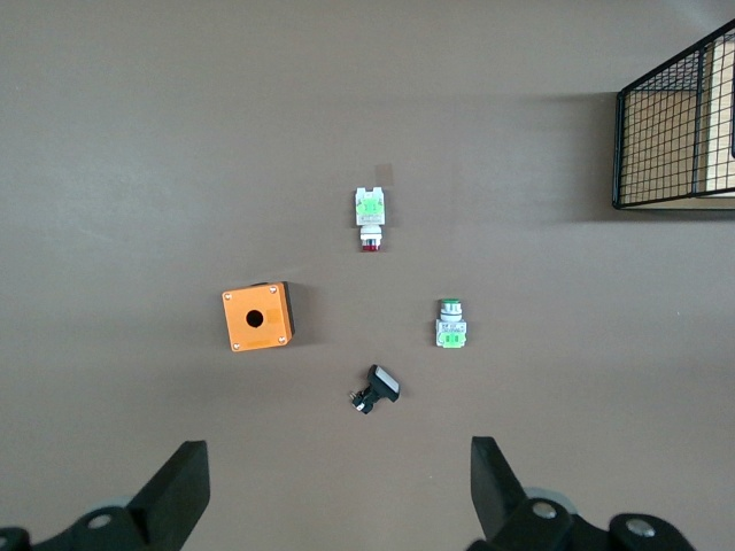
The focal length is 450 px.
Q: What distance is the spot at [79, 57] from the camera at?
A: 23.0 inches
Q: What is the depth value of the spot at [61, 98]?
A: 23.2 inches
Q: What distance separates the spot at [639, 320] from the spot at [179, 175]?
A: 26.2 inches
Q: Work out how far the spot at [179, 175] is from the camera's viewpoint.
A: 23.6 inches
Q: From the viewpoint of this shot, is the spot at [292, 90] under 11 inches away? Reply YES or NO.
A: NO
Q: camera to the spot at [490, 140] distance pls
A: 23.5 inches
